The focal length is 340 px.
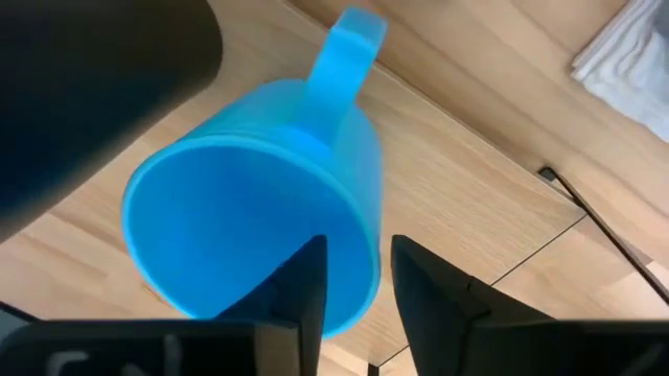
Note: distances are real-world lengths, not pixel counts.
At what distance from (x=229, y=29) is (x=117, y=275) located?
0.296 metres

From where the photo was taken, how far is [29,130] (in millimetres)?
69

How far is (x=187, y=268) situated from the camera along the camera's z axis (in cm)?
13.6

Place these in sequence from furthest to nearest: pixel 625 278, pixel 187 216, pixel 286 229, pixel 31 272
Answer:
pixel 31 272 > pixel 625 278 > pixel 286 229 > pixel 187 216

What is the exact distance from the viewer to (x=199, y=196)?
14.5cm

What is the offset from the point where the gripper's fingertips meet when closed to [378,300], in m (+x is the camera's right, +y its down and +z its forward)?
(0.024, 0.060, 0.132)

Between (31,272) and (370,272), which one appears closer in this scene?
(370,272)

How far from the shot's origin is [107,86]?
90 mm

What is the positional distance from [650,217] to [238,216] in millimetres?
265

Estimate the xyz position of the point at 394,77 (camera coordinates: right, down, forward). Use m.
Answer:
(0.031, -0.054, 0.162)

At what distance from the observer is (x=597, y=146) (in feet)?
0.672

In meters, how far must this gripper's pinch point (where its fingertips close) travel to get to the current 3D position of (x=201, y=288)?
0.071

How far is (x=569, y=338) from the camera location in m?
0.039

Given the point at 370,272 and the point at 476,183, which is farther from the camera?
the point at 476,183

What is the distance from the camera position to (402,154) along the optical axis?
0.180 metres

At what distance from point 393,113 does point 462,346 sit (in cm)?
12.7

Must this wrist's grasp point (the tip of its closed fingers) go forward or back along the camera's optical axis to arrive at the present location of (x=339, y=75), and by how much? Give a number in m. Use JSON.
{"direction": "back", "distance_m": 0.020}

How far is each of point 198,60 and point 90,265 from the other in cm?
30.3

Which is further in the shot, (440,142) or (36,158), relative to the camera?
(440,142)

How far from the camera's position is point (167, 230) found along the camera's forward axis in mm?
131

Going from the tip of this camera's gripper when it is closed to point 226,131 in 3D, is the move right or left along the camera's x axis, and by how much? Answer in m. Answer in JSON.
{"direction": "left", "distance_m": 0.038}

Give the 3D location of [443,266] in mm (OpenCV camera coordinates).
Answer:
(27, 19, 81)

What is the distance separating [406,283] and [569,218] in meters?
0.145

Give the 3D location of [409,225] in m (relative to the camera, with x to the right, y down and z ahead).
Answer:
(0.047, 0.021, 0.204)

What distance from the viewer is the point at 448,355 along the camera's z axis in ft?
0.222

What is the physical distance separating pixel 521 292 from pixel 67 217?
1.326 feet

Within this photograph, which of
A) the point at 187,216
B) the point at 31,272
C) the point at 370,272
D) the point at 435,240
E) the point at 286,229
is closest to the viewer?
the point at 370,272
